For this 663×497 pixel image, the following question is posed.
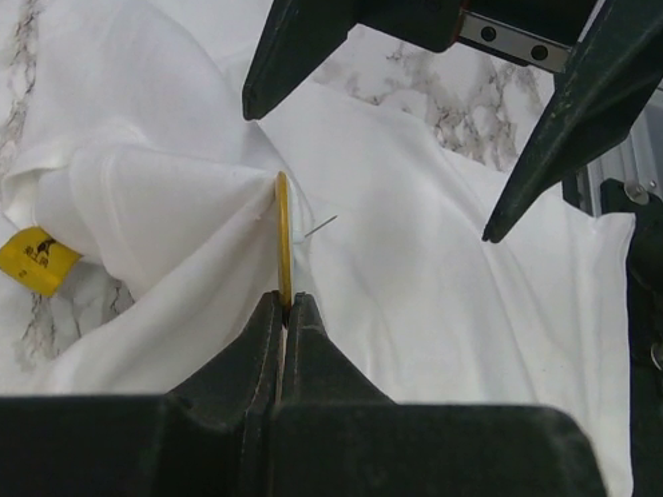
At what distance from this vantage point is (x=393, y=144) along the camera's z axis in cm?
47.3

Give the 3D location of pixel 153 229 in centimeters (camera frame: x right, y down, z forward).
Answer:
(-6.1, -0.7, 17.7)

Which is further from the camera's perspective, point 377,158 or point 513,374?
point 377,158

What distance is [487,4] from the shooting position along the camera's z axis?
19.5 cm

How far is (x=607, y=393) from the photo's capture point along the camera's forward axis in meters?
0.422

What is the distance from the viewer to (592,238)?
504 millimetres

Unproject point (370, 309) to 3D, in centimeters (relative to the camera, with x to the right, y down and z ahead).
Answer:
(2.9, 4.4, 38.5)

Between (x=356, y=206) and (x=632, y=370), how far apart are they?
0.266 meters

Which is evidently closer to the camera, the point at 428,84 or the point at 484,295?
the point at 484,295

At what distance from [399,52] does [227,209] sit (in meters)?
0.440

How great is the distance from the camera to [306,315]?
0.123 m

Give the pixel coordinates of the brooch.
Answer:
(284, 235)

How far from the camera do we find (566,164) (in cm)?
15.4

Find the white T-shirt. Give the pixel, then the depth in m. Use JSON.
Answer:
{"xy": [443, 289], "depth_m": 0.414}

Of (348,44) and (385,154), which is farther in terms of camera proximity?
(348,44)

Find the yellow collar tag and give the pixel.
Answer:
[35,255]

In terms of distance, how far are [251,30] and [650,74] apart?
1.344ft

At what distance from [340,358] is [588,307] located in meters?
0.428

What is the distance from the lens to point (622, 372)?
1.424 feet

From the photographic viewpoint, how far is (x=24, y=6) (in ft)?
1.372
